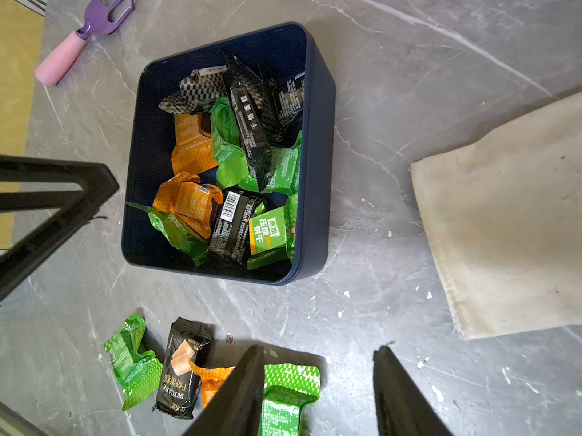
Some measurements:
### The surface at (288, 164) or the surface at (495, 261), which one's closer?
The surface at (495, 261).

### The surface at (48, 287) or the surface at (459, 294), which one's closer?
The surface at (459, 294).

### The surface at (72, 60) or the surface at (232, 350), which one's closer?
The surface at (232, 350).

### What is the depth value of the surface at (346, 44)?
23.0 cm.

### How much distance lies between the surface at (346, 44) and the surface at (459, 294), point to point?
22.5 cm.

